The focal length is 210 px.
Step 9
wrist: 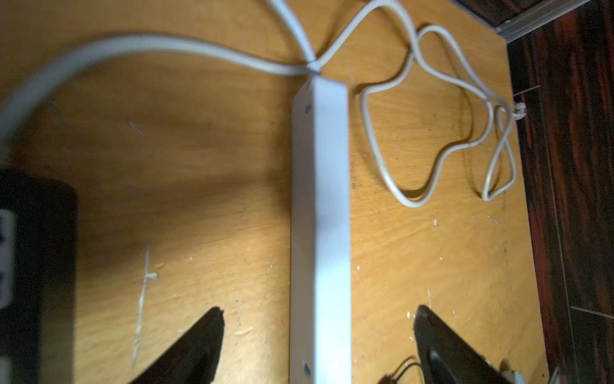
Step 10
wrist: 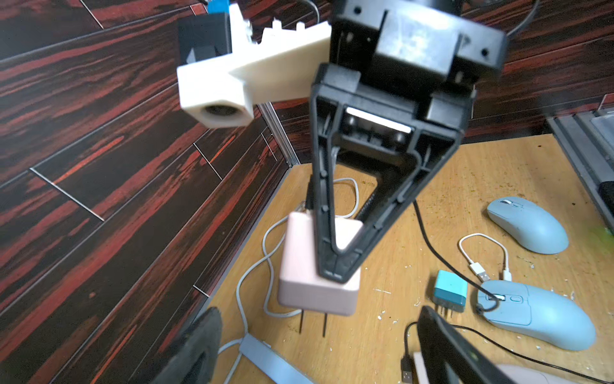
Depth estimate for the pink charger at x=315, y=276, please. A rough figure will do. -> 10 cm.
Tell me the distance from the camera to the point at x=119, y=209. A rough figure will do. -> 39 cm.
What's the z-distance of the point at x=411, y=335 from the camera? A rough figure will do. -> 32 cm.
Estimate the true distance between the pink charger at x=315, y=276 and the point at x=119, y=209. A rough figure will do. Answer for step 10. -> 45 cm.
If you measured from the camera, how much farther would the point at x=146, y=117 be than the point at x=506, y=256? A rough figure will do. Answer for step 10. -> 8 cm.
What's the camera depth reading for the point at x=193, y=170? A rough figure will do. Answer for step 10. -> 50 cm.
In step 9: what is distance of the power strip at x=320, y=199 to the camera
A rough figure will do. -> 13 cm.
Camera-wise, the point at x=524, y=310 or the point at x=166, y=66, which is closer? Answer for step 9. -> The point at x=166, y=66.
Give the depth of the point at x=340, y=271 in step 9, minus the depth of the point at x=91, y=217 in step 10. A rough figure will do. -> -22 cm.
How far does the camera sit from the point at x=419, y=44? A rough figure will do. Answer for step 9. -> 28 cm.
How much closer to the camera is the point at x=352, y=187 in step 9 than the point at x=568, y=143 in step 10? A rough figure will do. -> 23 cm.
